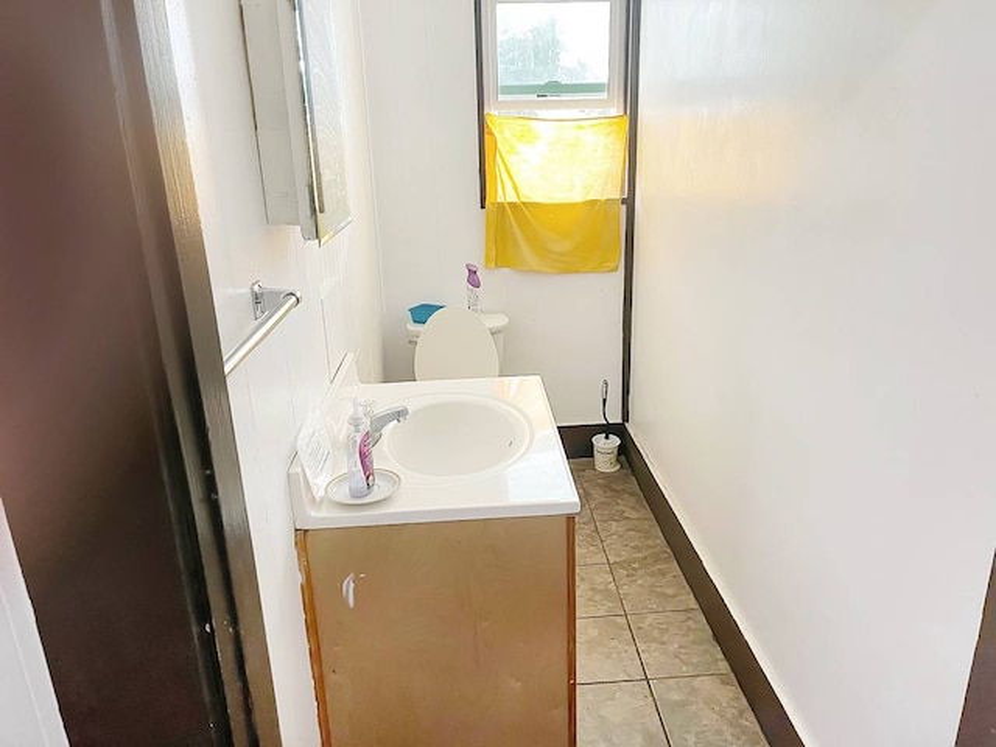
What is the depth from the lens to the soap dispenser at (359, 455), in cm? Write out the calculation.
Opposite edges: (356, 400), (361, 498)
Real size parallel to the image plane ≈ 18.7 cm
Apparent size = √((361 − 356)² + (498 − 400)²) = 98 px
Focal length ≈ 740 px
Distance from the camera = focal length × real size / apparent size = 740 × 18.7 / 98 = 141.2 cm
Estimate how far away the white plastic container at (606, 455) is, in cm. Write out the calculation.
Opposite edges: (606, 433), (606, 473)
Real size parallel to the image plane ≈ 17.1 cm
Apparent size = 473 − 433 = 40 px
Distance from the camera = focal length × real size / apparent size = 740 × 17.1 / 40 = 316.4 cm
